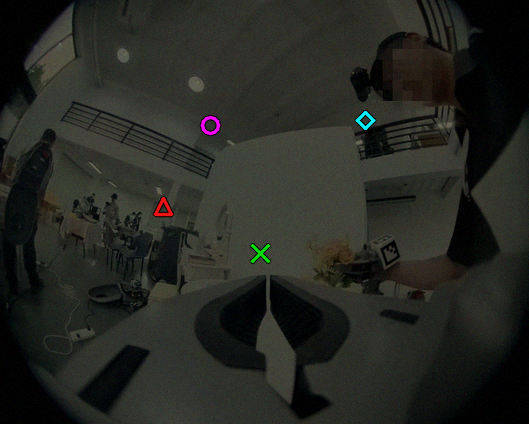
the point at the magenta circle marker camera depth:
4.02m
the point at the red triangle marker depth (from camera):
6.25m
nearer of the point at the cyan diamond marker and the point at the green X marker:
The point at the green X marker
